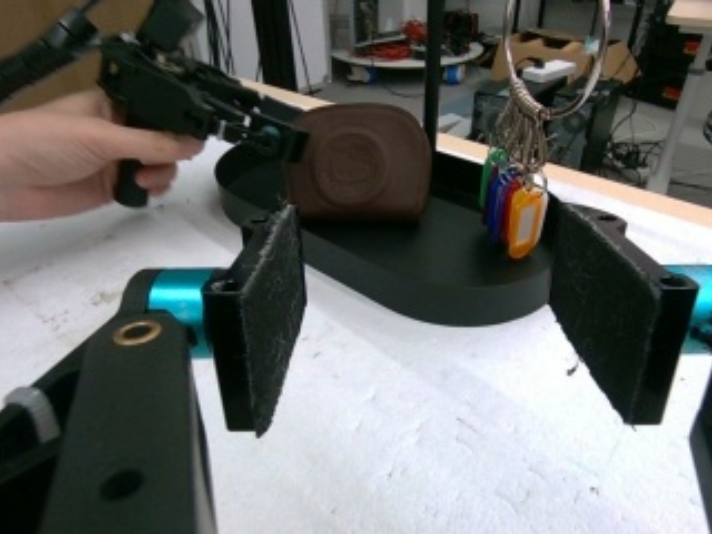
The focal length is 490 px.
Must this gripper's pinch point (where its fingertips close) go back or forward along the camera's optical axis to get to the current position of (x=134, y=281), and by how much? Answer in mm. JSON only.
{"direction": "back", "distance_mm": 20}

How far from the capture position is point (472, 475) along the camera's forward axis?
20.6 cm

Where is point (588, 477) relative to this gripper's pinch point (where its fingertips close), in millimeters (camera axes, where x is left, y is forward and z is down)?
(-83, 89, 84)

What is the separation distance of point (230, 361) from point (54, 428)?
1.03 inches

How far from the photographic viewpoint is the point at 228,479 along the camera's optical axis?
212 mm

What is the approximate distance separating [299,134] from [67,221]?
0.210m

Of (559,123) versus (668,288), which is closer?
(668,288)

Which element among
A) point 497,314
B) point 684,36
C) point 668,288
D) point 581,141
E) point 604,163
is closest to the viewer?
point 668,288

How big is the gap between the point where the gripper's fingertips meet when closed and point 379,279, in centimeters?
17.4

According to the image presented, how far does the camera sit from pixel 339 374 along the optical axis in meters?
0.255

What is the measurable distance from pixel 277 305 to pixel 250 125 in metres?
0.257

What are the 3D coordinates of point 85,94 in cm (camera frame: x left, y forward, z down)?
(17.7, 32.9, -11.4)

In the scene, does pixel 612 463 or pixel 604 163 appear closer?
pixel 612 463

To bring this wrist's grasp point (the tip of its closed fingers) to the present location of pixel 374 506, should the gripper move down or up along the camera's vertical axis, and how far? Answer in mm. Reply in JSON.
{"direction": "down", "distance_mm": 92}

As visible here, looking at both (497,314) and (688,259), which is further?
(688,259)

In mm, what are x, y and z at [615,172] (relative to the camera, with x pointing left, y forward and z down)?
(-1027, 1841, -375)

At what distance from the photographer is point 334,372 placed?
0.843ft

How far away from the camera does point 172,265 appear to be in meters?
0.342

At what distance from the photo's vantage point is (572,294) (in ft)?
0.342

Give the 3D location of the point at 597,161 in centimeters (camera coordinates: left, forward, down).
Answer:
(-92.4, 178.5, -40.5)

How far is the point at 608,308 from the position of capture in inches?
3.45

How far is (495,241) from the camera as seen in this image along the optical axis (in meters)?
0.334

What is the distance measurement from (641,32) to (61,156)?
3.013 meters

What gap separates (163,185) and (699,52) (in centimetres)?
161.3

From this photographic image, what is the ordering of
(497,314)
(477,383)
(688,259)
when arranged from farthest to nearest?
(688,259)
(497,314)
(477,383)

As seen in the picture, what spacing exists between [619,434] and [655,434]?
0.017 meters

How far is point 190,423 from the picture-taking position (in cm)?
5.7
